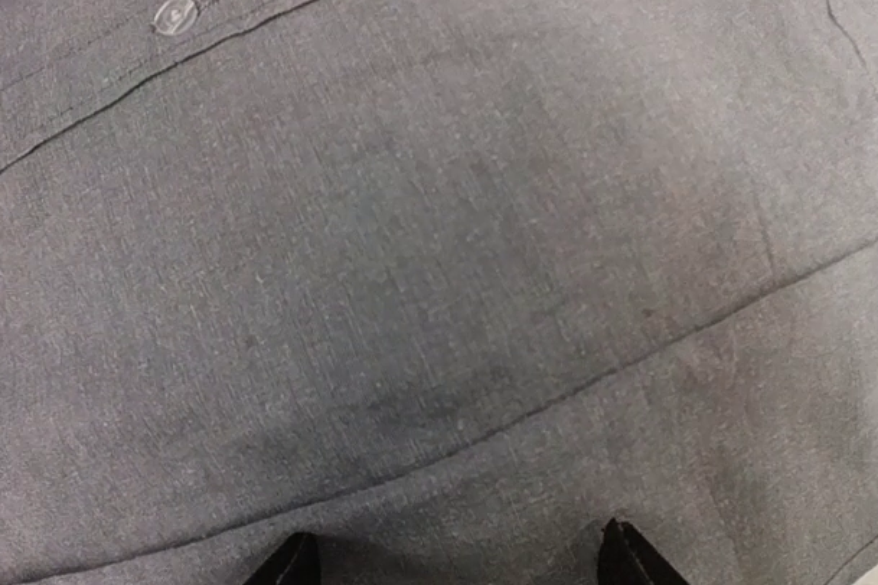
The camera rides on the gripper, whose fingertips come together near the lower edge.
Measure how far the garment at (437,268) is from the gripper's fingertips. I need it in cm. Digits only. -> 6
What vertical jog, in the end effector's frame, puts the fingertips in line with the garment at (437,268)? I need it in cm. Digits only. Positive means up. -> 5
